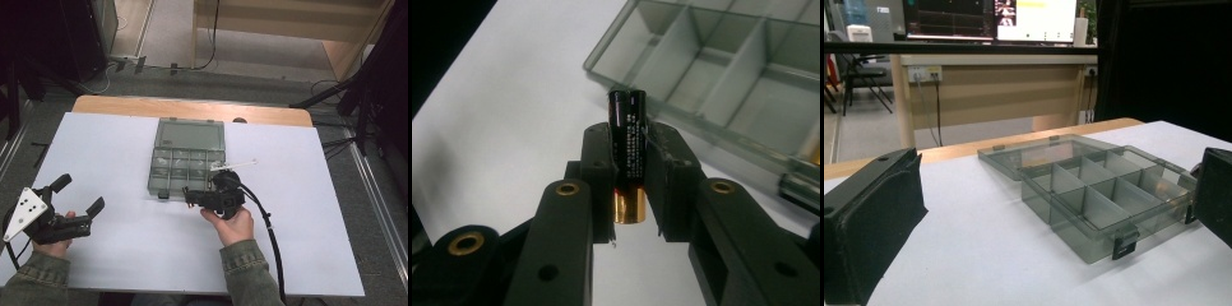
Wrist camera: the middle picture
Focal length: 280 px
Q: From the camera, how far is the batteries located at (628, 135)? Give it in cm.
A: 9.7 cm
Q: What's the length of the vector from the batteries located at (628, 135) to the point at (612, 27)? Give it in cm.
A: 13.4 cm
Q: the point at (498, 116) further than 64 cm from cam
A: No
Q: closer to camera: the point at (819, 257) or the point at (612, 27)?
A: The point at (819, 257)
